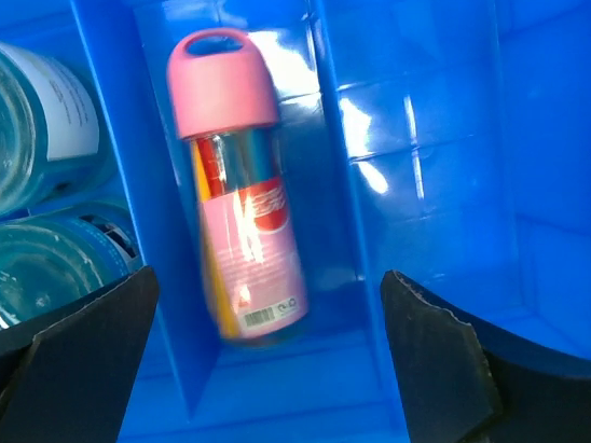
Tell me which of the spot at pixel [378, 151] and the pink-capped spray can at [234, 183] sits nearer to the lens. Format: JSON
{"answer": "pink-capped spray can at [234, 183]"}

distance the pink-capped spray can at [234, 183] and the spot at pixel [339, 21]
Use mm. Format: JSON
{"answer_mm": 93}

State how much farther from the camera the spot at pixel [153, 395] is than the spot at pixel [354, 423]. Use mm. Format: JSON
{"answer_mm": 36}

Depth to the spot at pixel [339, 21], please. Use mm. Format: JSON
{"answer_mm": 196}

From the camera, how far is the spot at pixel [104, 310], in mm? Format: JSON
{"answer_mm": 106}

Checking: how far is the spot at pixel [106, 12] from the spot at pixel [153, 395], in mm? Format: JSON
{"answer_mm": 167}

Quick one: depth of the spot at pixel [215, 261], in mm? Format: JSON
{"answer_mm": 175}

